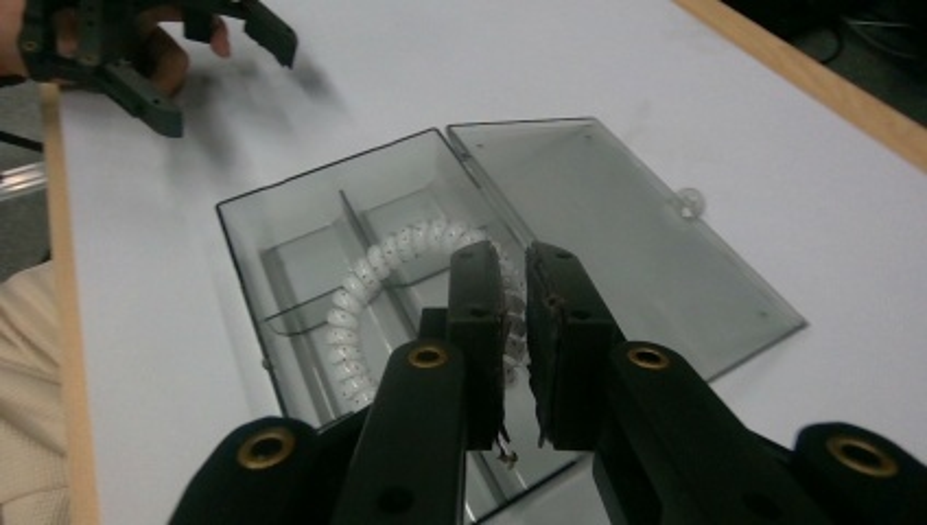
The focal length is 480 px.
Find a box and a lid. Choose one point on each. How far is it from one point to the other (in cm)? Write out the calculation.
Box: at (296, 257), depth ≈ 26.8 cm
Lid: at (611, 219), depth ≈ 28.8 cm
Gap in the image plane ≈ 18.5 cm
Depth gap = 28.8 − 26.8 = 2.0 cm
Distance = √(gap in the image plane² + depth gap²) = √(18.5² + 2.0²) = 18.6 cm
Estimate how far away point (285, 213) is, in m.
0.261
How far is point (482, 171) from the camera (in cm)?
30.9
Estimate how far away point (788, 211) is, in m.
0.294
